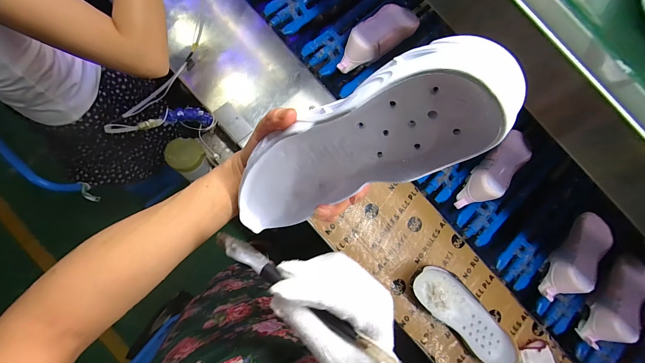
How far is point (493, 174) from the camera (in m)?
0.612
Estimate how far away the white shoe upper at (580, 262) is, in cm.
61.7
